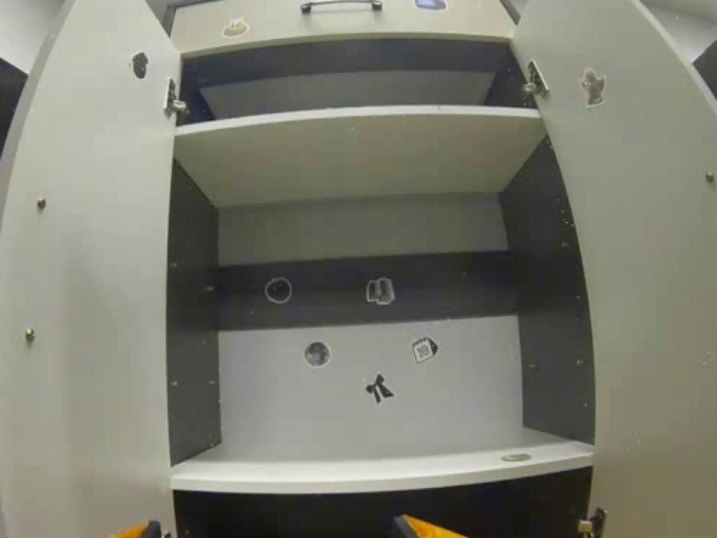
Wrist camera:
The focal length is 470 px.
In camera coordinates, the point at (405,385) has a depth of 67.8cm.
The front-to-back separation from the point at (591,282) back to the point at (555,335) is 10.5cm.
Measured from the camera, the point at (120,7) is 35.7cm away.
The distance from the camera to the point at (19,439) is 18.3cm.
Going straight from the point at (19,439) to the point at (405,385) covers 56.7cm.
